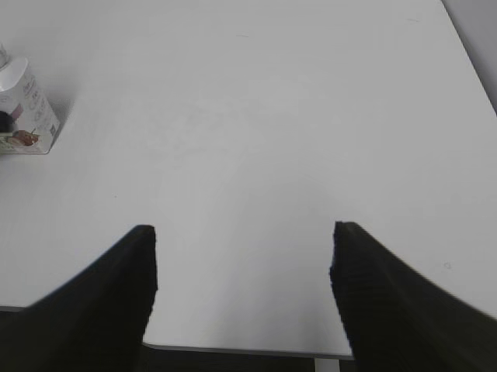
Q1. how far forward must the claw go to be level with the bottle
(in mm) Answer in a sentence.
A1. In the pointing direction, the distance still to close between the jaws and the bottle is 284 mm.

